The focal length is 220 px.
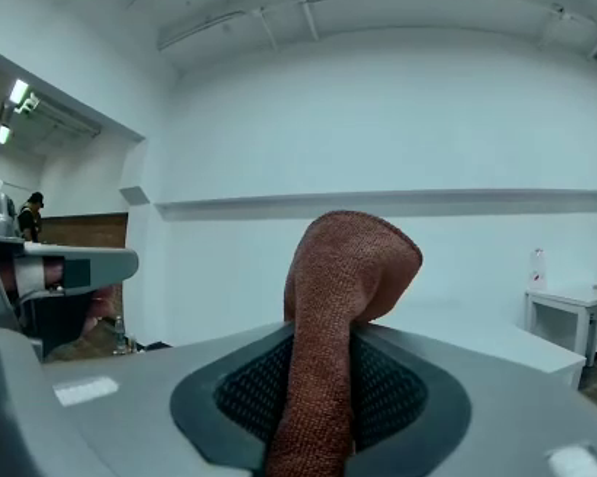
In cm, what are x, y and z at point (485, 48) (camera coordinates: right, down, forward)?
(147.1, -153.4, 99.5)

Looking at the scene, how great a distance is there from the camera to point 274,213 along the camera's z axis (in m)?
1.626

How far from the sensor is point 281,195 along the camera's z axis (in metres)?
1.453

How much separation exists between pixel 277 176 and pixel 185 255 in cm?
110.9

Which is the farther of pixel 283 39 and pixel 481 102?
pixel 283 39

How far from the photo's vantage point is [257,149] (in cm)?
154.8

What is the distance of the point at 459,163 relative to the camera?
108.2 centimetres

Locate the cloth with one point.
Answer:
(326,359)

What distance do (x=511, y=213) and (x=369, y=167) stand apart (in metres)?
1.051

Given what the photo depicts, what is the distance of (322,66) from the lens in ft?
4.721

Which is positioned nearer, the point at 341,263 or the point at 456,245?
the point at 341,263

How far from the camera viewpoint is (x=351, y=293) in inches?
3.86

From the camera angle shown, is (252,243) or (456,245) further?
(252,243)

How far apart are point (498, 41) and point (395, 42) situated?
96.5cm

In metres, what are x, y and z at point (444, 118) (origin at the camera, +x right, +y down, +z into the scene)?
(0.951, -0.789, 1.120)

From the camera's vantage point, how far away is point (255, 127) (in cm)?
157.5

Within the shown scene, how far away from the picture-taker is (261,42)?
1614 mm

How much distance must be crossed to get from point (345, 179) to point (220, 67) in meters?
1.791
